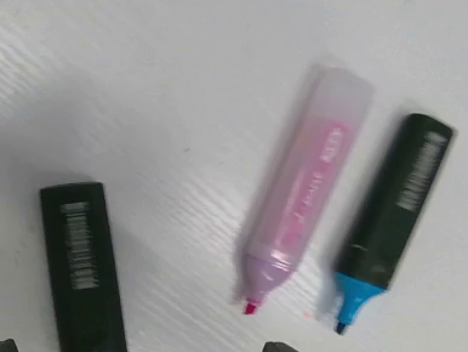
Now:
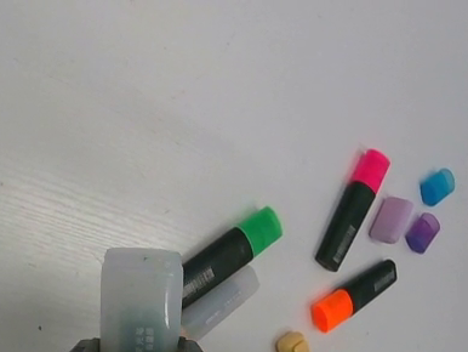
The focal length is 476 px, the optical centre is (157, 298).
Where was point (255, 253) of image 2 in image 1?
out of view
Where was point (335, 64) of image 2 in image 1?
out of view
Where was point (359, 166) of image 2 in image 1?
out of view
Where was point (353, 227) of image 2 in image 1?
out of view
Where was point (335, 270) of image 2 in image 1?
out of view
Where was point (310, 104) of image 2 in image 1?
out of view
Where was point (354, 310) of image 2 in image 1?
out of view
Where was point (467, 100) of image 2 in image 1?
out of view
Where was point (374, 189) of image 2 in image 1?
out of view
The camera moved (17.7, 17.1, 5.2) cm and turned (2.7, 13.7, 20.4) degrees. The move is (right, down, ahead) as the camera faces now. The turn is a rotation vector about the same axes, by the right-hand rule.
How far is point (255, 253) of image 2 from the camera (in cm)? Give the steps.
In image 1: out of view, so can't triangulate
Depth ≈ 33.1 cm
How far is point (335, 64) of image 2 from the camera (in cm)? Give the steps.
In image 1: out of view, so can't triangulate
Depth ≈ 36.4 cm
